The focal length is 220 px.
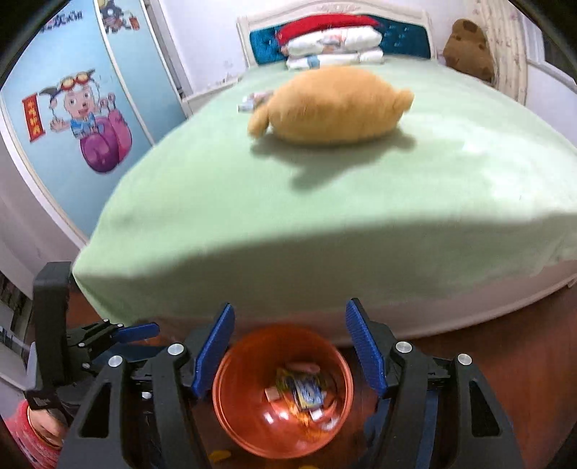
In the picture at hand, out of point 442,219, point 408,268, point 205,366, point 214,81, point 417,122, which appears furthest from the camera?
point 214,81

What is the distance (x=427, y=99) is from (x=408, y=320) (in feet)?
1.703

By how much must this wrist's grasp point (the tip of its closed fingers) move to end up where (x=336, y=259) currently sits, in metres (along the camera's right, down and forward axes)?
(0.040, -0.028, 0.070)

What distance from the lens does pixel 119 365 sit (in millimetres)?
56

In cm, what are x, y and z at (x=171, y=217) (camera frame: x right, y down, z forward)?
(-14.8, -4.1, 24.7)

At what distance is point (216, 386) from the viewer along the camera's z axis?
32.1 cm

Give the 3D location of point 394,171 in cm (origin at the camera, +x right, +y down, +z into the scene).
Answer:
(10.4, -7.9, 19.5)

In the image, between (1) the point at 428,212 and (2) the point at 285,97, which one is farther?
(2) the point at 285,97

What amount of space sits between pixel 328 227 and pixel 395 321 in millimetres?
328

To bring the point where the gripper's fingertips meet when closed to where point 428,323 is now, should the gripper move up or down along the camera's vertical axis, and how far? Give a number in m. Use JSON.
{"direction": "down", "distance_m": 0.126}

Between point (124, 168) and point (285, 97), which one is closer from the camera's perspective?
point (285, 97)

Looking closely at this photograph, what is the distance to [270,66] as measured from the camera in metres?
1.361

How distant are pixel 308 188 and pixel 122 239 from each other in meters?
0.286

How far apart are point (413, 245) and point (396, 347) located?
0.130m

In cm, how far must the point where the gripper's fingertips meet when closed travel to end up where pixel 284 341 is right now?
32.0

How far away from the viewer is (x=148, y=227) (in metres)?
0.256

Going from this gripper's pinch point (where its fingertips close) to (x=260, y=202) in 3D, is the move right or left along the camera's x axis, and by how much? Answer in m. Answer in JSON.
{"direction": "left", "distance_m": 0.030}

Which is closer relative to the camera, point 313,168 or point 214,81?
point 313,168

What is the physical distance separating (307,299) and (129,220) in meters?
0.294

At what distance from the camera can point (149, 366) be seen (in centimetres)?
6.4

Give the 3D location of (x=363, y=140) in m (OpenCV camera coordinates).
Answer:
(0.090, -0.136, 0.240)

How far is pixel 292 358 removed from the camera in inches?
19.52

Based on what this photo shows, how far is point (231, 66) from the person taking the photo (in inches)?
59.59

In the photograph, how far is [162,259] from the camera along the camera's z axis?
22.7cm

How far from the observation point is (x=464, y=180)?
16.8 cm

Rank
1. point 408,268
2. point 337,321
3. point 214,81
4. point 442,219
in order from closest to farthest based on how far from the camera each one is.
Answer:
point 442,219, point 408,268, point 337,321, point 214,81

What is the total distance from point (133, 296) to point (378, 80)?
1.545 ft
